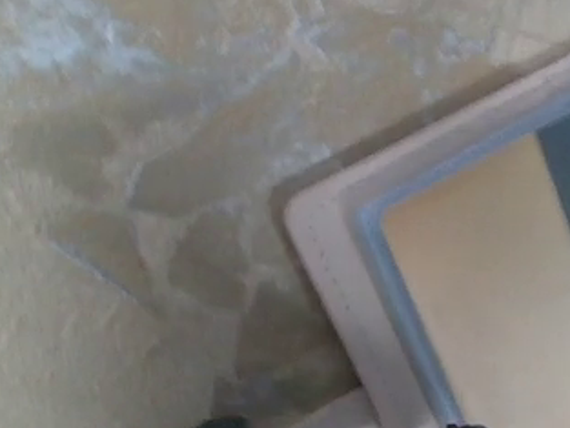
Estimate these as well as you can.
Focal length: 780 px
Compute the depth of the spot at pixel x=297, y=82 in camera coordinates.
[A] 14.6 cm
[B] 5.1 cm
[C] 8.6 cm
A
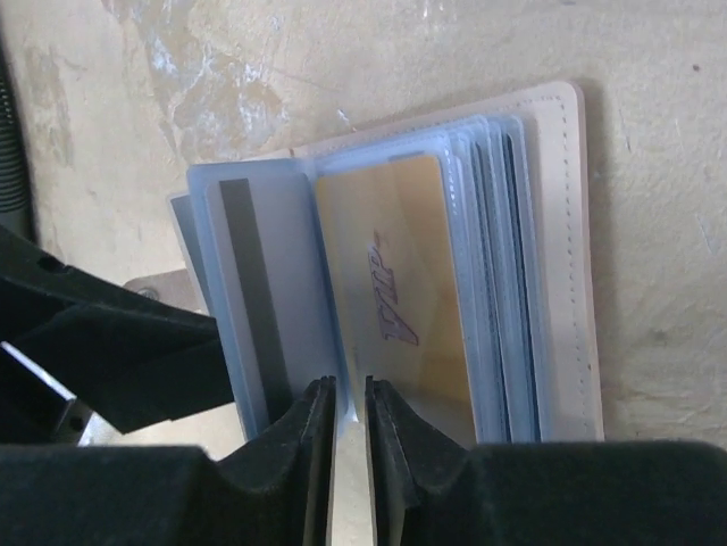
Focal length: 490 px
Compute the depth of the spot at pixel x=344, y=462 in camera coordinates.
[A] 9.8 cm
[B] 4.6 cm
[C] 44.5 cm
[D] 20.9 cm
D
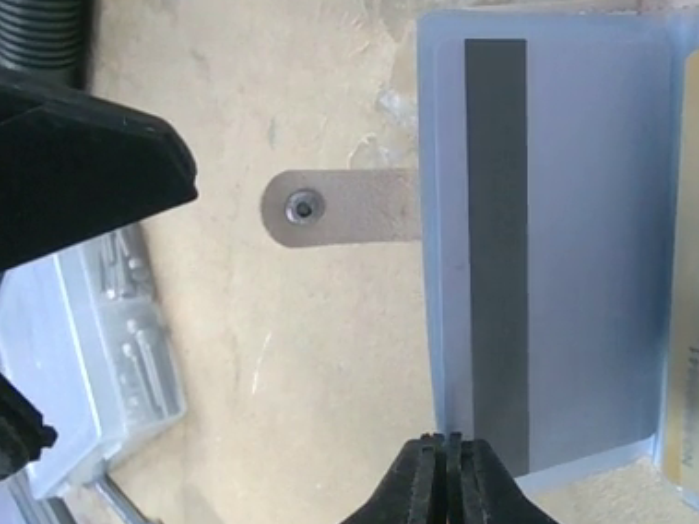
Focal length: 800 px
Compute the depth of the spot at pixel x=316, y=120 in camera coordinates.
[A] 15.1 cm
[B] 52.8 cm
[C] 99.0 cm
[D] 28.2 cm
D
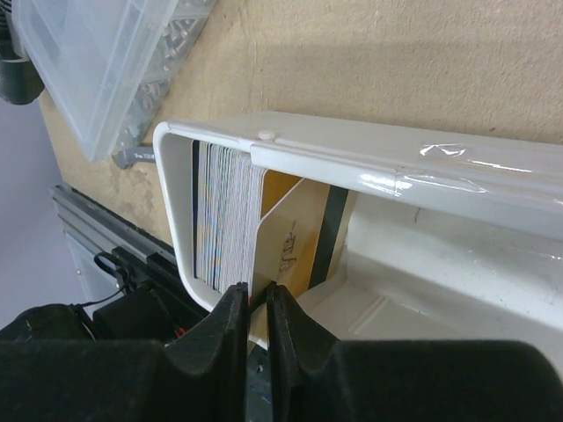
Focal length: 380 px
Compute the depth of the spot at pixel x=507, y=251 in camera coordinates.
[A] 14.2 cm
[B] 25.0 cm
A
